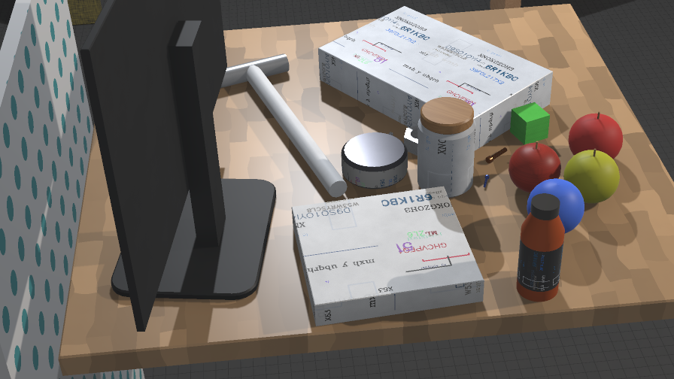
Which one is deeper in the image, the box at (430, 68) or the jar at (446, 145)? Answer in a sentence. Between the jar at (446, 145) and the box at (430, 68), the object deeper in the scene is the box.
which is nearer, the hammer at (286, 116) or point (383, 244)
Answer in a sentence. When the hammer at (286, 116) and point (383, 244) are compared by distance to the camera, the closer is point (383, 244).
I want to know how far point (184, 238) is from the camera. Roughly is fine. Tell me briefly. Point (184, 238) lies at roughly 4 feet from the camera.
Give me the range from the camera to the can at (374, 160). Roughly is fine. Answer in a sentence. The can at (374, 160) appears at a camera distance of 4 feet.
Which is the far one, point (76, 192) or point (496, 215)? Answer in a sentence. Of the two, point (76, 192) and point (496, 215), the farther is point (76, 192).
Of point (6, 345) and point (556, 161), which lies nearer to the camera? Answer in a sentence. When point (6, 345) and point (556, 161) are compared by distance to the camera, the closer is point (6, 345).
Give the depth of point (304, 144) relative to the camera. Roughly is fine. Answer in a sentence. In this image, the depth of point (304, 144) is roughly 5 feet.
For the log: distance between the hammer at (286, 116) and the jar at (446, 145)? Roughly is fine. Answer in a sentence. A string stretched from the hammer at (286, 116) to the jar at (446, 145) would measure 1 foot.
